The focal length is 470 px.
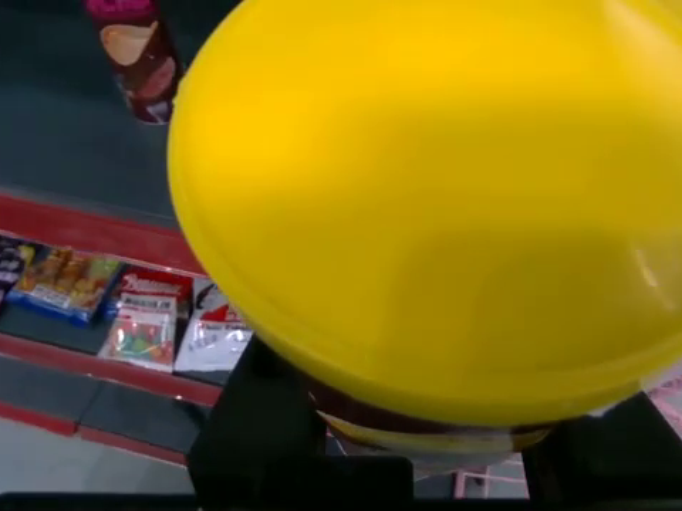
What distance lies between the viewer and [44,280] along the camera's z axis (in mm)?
843

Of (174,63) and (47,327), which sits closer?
(174,63)

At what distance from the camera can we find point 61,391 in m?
1.147

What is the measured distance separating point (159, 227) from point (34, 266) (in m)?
0.599

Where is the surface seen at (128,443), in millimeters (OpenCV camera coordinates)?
(-475, 425, 1095)

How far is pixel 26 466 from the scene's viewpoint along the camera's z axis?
1108mm

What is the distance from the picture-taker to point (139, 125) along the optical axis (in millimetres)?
487

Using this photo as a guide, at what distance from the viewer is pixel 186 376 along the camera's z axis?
30.10 inches

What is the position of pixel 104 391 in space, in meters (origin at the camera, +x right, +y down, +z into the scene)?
(-0.554, 0.321, 1.152)

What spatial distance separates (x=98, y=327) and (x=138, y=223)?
0.489 m

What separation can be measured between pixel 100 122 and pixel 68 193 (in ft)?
0.331

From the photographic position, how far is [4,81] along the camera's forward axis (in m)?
0.547

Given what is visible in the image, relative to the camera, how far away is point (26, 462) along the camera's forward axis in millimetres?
1113

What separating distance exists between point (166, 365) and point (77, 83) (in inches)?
17.07

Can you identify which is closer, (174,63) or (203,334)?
(174,63)

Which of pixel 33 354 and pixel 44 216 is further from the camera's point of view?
pixel 33 354

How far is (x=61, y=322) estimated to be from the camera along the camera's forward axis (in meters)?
0.821
